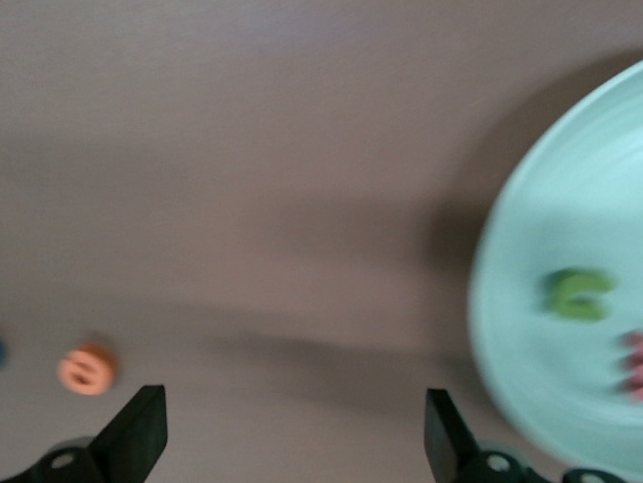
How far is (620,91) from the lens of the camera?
165mm

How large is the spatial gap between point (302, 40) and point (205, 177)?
75 millimetres

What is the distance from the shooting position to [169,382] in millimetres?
241

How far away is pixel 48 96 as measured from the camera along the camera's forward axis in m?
0.202

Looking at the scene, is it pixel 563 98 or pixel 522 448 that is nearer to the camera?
pixel 563 98

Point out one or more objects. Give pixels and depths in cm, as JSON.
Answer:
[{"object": "green plate", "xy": [530, 226], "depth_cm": 19.3}]

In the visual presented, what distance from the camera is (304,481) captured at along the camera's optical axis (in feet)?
0.834

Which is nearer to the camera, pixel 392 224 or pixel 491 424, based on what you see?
pixel 392 224

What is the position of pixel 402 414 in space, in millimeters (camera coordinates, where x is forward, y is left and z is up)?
(236, -43, -93)

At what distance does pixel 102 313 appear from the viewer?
23.2cm

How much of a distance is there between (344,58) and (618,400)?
21.4cm

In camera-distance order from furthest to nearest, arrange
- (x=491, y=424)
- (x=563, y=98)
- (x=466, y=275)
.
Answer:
(x=491, y=424) > (x=466, y=275) > (x=563, y=98)

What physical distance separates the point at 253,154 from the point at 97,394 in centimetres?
16.3

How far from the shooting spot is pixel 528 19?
0.585ft

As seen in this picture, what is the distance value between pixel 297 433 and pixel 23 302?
16.3cm

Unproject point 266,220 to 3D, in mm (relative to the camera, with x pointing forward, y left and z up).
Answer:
(211, 26, 10)

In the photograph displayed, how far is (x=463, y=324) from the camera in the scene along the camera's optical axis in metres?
0.218

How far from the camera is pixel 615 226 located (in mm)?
195
